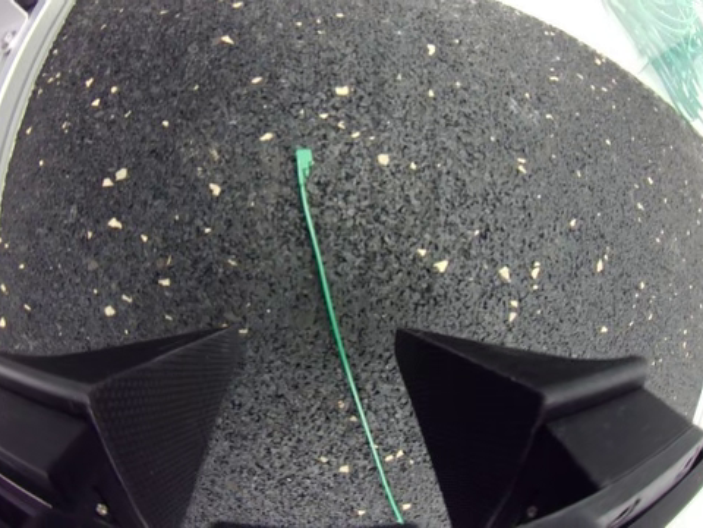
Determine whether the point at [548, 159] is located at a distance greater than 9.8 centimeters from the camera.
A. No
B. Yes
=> B
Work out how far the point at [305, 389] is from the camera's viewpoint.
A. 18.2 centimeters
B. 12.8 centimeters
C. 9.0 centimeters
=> B
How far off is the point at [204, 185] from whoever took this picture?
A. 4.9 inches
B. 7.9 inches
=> A
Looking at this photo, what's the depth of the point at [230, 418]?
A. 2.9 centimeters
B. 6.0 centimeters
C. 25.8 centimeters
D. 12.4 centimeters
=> D
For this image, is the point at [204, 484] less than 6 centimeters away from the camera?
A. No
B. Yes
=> A
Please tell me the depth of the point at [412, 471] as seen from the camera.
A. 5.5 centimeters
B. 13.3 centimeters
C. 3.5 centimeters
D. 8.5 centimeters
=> B
